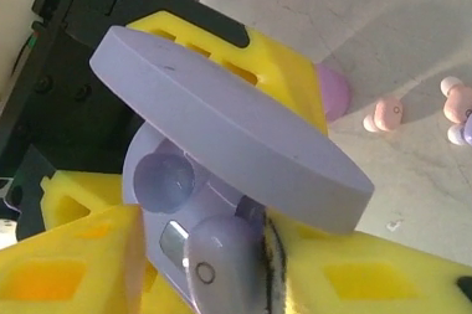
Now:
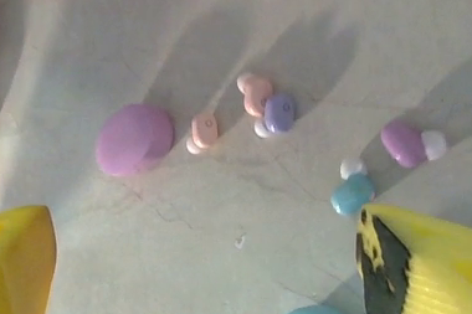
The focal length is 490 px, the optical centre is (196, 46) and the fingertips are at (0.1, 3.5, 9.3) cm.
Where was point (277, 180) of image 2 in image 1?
[455, 187]
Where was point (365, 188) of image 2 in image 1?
out of view
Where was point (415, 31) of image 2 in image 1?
out of view
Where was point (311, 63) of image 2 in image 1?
out of view
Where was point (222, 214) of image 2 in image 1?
[382, 195]
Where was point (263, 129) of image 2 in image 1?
[459, 137]
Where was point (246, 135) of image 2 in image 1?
[431, 133]
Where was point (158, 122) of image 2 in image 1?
[334, 87]
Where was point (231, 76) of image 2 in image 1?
[431, 72]
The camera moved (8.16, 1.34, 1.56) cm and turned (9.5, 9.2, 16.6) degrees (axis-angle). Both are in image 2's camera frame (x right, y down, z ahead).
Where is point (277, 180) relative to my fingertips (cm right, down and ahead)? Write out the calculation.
Match in image 1: (455, 187)
Lens distortion: small
With the camera's turn undone = (455, 187) rotated by (-9.5, -9.2, -16.6) degrees = (411, 196)
Parallax in x = 411 - 277 = 134 px
Pixels from centre = 411 - 196 = 215 px
Depth = (focal length * move right - pixels from centre * move ahead) / parallax = (490 * 8.16 - 215 * 1.56) / 134 = (3998.4 - 335.4) / 134 = 3663 / 134 = 27.3 cm
Right of the camera = (x - centre x) * depth / focal length = (277 - 196) * 27.3 / 490 = 4.5 cm
Down from the camera = (y - centre y) * depth / focal length = (180 - 46) * 27.3 / 490 = 7.5 cm
From the fingertips = (right, down, depth) - fingertips = (4.5, 7.5, 27.3) - (0.1, 3.5, 9.3) = (4.4, 4.0, 18.0) cm
Between the fingers? no
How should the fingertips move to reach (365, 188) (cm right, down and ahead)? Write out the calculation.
Match in image 1: out of view, so can't triangulate
Estimated depth ~ 22.7 cm
Right of the camera = (x - centre x) * depth / focal length = (365 - 196) * 22.7 / 490 = 7.8 cm
Down from the camera = (y - centre y) * depth / focal length = (188 - 46) * 22.7 / 490 = 6.6 cm
From the fingertips = (right, down, depth) - fingertips = (7.8, 6.6, 22.7) - (0.1, 3.5, 9.3) = (7.7, 3.1, 13.4) cm
Between the fingers? no
